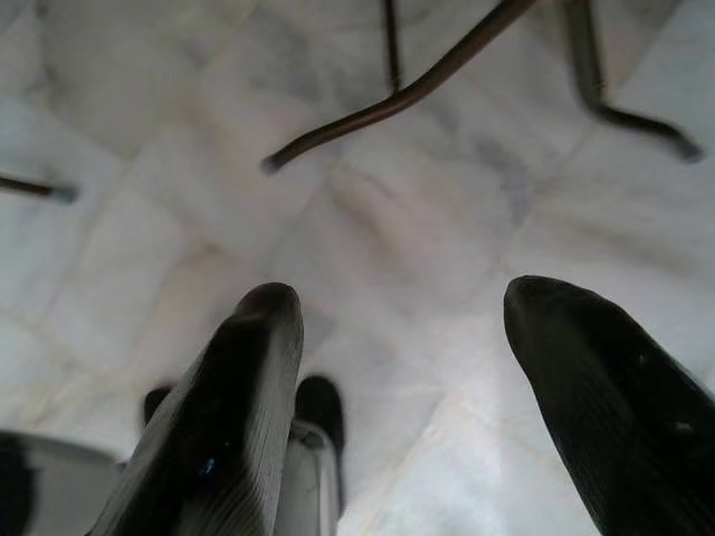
Input: Give an estimate of the distance between the surface at <106, 64> and the surface at <78, 145>. Answer in a sentence.
Output: The vector from the surface at <106, 64> to the surface at <78, 145> has a length of 17.6cm.
Input: Between the surface at <22, 26> and the surface at <177, 118>, what's the distance? Answer in a sentence.
Output: Going straight from the surface at <22, 26> to the surface at <177, 118> covers 38.8cm.
Input: hey which is further back, the surface at <445, 344> or the surface at <177, 118>
Answer in a sentence.
Output: Checking the surface at <445, 344> against the surface at <177, 118>, the farther from the camera turns out to be the surface at <177, 118>.
Input: How far is the surface at <113, 121> from me, looking through this camera? Answer in a sentence.
Output: From where the picture was taken, the surface at <113, 121> is about 83.6cm away.
